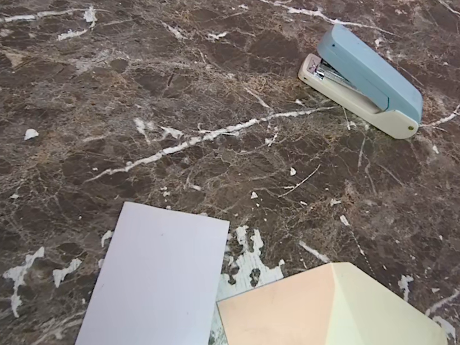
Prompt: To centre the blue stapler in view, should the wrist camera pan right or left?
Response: right

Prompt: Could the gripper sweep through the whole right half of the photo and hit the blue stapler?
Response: yes

